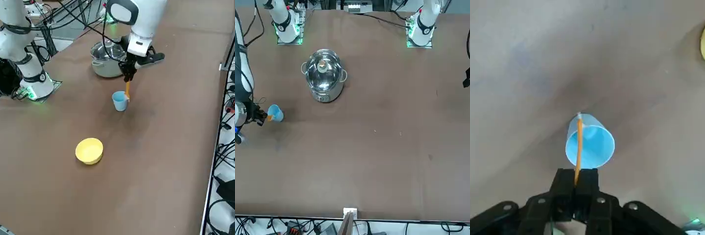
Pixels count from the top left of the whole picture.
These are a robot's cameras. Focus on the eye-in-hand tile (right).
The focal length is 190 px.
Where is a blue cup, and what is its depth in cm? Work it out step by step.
Position in the image: (589, 142)
Endpoints: (569, 125), (605, 162)
Span in the image = sqrt((605 - 569)**2 + (162 - 125)**2) = 52 px
Actual span ~ 9.0 cm
Depth = focal length * actual span / span in the image = 190 * 9.0 / 52 = 32.9 cm
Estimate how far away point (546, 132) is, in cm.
35.7
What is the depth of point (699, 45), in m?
0.340
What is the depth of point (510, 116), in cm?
33.3
